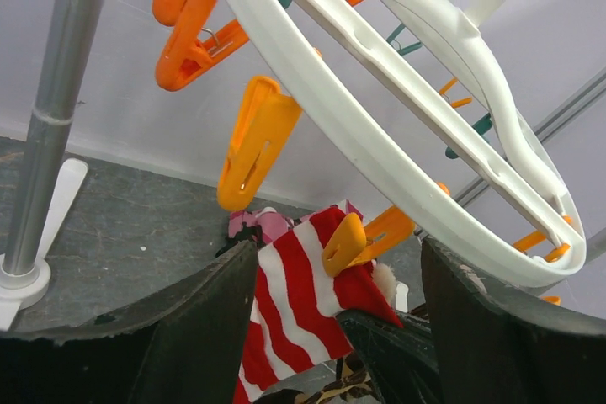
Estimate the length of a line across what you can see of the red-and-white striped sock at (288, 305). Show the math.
True size ≈ 7.1 cm
Opposite edges: (261, 249), (317, 363)
Size in the image = sqrt((317 - 261)^2 + (363 - 249)^2) = 127 px
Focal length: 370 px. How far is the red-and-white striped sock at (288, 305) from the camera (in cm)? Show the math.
Distance from the camera = focal length * true size / size in the image = 370 * 7.1 / 127 = 20.7 cm
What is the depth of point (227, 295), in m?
0.11
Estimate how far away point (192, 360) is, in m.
0.08
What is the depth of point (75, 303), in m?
0.42
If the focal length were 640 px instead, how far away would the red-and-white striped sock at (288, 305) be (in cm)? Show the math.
Distance from the camera = focal length * true size / size in the image = 640 * 7.1 / 127 = 35.8 cm
